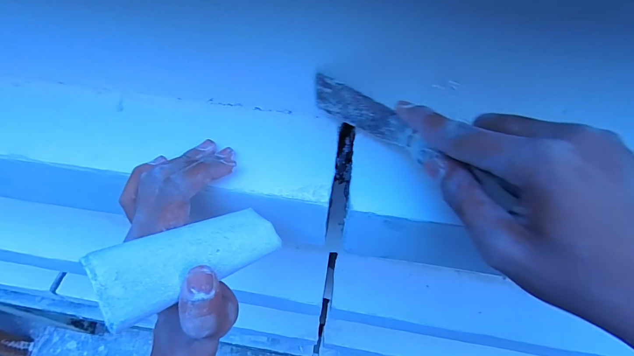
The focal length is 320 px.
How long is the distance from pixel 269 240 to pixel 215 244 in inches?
1.40

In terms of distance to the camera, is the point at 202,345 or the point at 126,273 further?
the point at 202,345

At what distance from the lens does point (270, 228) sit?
0.705 ft

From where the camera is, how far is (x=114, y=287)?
0.505 feet

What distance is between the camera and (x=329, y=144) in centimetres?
25.8

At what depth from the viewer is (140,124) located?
264mm

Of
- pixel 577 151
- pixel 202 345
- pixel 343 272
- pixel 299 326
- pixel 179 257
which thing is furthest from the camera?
pixel 299 326

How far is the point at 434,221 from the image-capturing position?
0.706 feet

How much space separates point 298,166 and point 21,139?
22.3 centimetres

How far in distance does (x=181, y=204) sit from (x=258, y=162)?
70 millimetres

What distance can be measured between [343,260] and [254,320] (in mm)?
325

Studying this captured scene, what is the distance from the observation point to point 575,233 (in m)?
0.137

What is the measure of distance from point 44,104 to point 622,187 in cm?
39.9

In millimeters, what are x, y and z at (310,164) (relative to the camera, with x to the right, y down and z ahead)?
(-5, -11, 247)

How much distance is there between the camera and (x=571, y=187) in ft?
0.453

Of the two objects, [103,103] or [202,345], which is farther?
[103,103]

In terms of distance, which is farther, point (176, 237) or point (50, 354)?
point (50, 354)

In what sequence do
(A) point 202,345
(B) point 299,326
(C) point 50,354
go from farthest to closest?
(C) point 50,354 > (B) point 299,326 > (A) point 202,345

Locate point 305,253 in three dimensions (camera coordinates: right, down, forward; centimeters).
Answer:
(-1.8, 11.9, 50.2)

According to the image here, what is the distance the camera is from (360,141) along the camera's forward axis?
10.09 inches

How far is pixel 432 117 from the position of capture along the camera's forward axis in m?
0.189

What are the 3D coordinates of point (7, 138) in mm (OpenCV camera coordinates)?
(-248, -32, 256)

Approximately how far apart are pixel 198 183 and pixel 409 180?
14.1 cm
